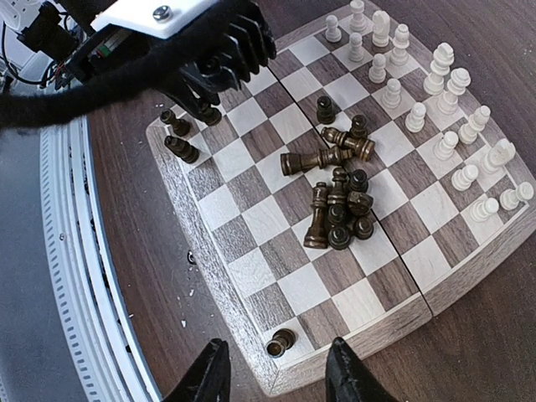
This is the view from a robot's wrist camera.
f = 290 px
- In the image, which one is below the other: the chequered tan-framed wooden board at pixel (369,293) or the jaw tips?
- The jaw tips
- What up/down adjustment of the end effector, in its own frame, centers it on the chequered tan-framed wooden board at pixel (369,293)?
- 51 mm down
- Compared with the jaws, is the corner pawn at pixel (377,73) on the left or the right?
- Right
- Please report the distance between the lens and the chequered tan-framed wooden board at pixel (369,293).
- 189 mm
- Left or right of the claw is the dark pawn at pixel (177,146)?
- Left
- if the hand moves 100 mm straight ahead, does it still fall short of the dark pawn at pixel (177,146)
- Yes
